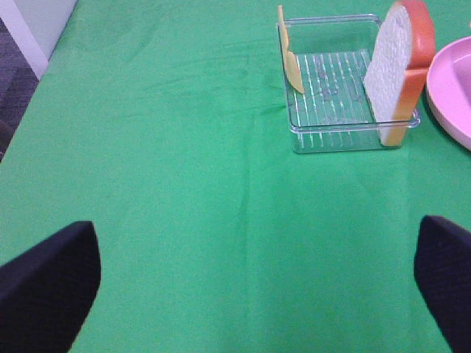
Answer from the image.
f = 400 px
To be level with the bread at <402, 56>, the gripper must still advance 10.8 inches.
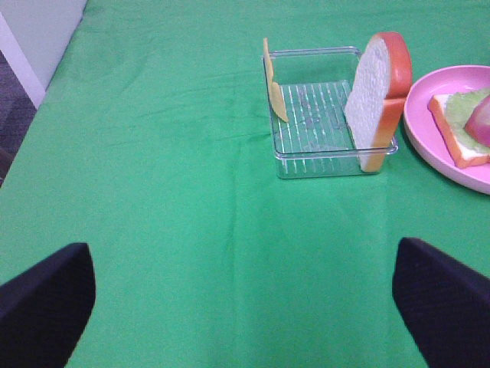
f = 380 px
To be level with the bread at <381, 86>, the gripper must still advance 10.8 inches.
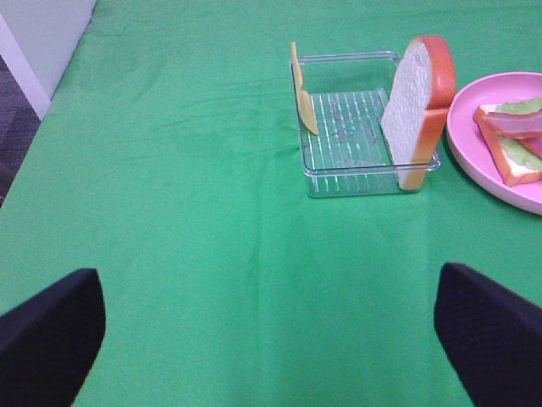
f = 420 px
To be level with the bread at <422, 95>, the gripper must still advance 10.8 inches.
